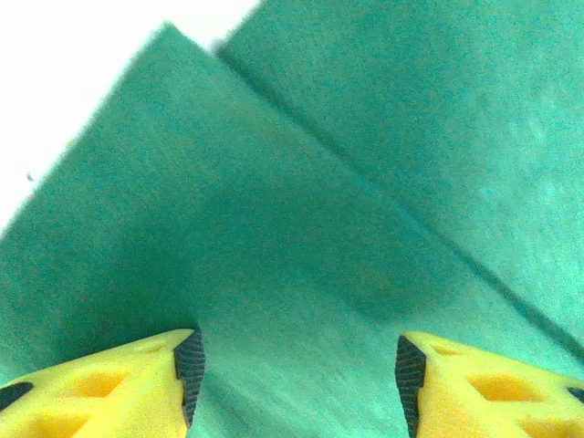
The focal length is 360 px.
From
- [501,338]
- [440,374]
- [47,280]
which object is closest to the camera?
[440,374]

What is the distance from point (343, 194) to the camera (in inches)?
3.82

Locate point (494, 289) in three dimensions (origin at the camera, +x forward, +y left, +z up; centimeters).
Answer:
(11.1, -6.4, -2.2)

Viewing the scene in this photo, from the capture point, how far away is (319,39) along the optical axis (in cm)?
9.0

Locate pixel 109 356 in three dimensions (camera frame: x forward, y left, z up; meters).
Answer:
(0.073, 0.038, -0.029)

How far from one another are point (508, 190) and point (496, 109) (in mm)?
24

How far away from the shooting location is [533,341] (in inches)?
4.61

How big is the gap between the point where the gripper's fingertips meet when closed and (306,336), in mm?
10

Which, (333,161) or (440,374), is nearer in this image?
(440,374)

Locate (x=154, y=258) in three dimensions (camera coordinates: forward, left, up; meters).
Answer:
(0.092, 0.036, -0.010)

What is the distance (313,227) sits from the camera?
0.097 meters

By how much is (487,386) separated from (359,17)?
0.295 ft

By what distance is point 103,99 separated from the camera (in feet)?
0.277

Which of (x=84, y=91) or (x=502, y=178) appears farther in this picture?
(x=502, y=178)

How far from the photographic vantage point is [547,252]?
11.2 cm

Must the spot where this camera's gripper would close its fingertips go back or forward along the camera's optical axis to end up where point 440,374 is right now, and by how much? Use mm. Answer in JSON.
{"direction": "back", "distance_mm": 26}

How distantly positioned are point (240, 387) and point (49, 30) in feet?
0.338

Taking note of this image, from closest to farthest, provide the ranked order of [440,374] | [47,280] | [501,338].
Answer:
[440,374] < [47,280] < [501,338]

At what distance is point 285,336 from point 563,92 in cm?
10.9

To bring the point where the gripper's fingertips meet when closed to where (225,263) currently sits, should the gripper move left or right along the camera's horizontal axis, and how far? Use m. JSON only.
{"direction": "left", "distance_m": 0.019}

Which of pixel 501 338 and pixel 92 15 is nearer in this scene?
pixel 92 15

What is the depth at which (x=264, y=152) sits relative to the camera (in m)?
0.092

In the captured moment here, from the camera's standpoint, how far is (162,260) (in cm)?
9.2

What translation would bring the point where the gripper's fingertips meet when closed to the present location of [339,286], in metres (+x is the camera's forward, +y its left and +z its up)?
(0.009, -0.012, 0.015)

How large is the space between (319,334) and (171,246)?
0.161ft

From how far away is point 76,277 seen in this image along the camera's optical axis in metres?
0.089

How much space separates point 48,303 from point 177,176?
46mm
